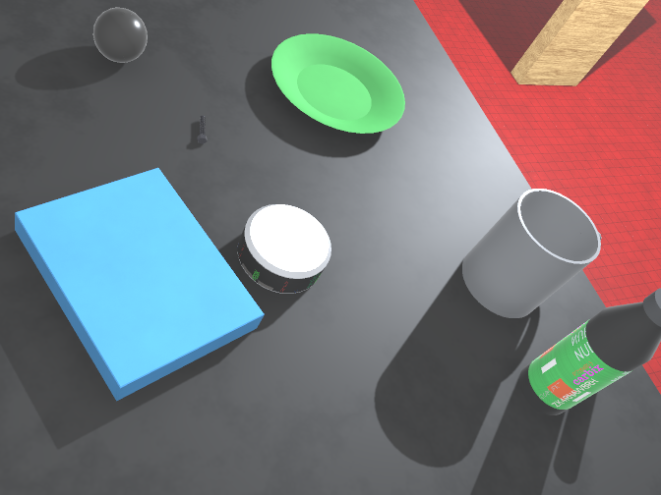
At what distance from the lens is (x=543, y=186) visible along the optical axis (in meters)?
2.21

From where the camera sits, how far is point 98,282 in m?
0.52

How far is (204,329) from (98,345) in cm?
8.4

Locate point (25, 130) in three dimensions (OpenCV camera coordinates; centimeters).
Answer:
(-29.3, -11.3, 61.3)

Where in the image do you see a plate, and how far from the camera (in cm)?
[337, 83], 82.2 cm

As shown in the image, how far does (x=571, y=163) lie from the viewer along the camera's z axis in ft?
7.71

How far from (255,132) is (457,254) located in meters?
0.26

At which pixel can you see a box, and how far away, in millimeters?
[137, 278], 535 millimeters

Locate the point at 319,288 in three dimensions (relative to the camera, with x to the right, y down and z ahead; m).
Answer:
(-0.011, 0.039, 0.632)

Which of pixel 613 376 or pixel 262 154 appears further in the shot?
pixel 262 154

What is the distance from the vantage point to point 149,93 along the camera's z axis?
700 mm

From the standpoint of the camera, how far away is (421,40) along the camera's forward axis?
0.96m

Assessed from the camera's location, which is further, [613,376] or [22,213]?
[613,376]

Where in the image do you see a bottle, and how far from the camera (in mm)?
(600, 352), 567 mm

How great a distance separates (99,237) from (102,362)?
0.11 m

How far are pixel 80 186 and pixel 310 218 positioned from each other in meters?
0.22

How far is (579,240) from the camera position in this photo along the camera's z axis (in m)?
0.68

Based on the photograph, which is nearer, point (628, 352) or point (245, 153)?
point (628, 352)

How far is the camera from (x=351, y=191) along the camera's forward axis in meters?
0.73

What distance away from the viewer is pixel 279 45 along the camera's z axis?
79.7 centimetres

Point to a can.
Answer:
(283,248)
